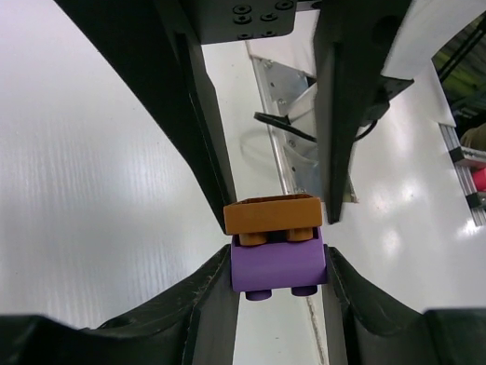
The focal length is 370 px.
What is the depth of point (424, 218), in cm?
62.0
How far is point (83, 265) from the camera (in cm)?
26.7
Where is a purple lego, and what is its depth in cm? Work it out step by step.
Pixel: (263, 267)
Edges: (231, 270), (325, 260)
Size in pixels = sqrt((325 - 231)**2 + (270 - 260)**2) = 95 px
Actual size ~ 3.1 cm
Depth = focal length * actual size / size in pixels = 370 * 3.1 / 95 = 12.1 cm
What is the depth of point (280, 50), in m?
0.519
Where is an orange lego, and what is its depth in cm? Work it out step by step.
Pixel: (295, 213)
Edges: (225, 224), (321, 215)
Size in pixels = sqrt((321 - 225)**2 + (224 - 215)**2) = 96 px
Actual size ~ 3.1 cm
Depth = focal length * actual size / size in pixels = 370 * 3.1 / 96 = 11.9 cm
